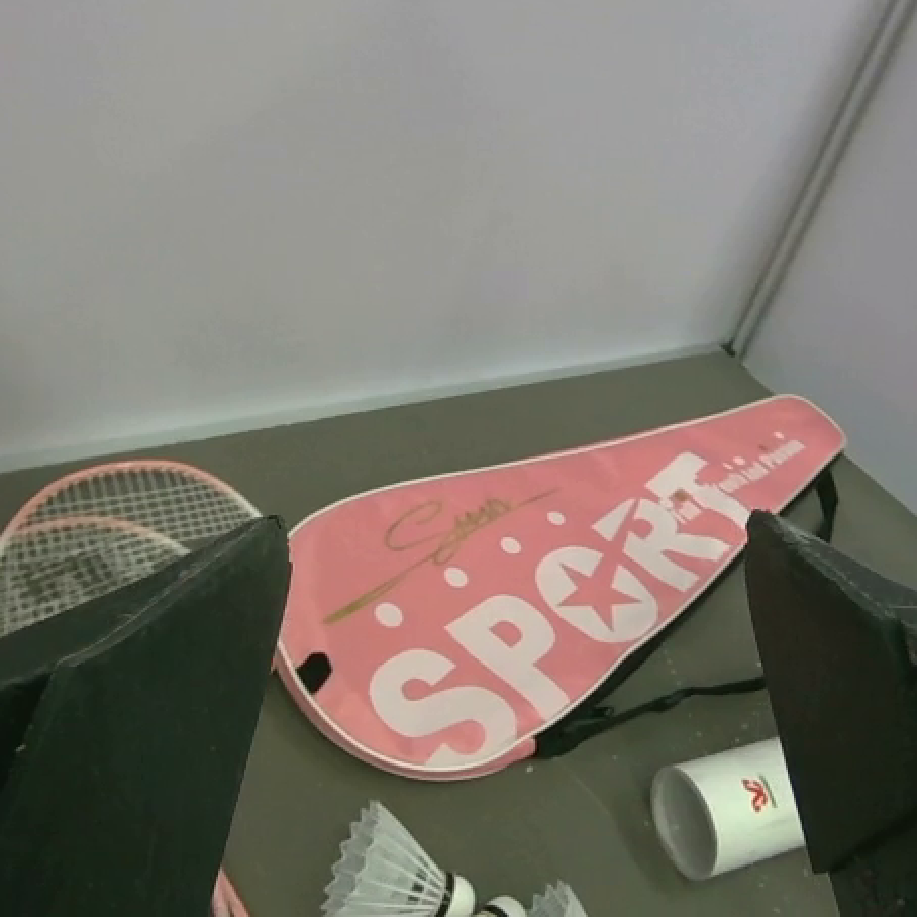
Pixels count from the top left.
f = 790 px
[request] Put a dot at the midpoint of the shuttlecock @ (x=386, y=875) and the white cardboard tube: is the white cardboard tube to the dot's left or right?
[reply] right
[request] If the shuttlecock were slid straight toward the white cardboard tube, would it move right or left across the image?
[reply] right
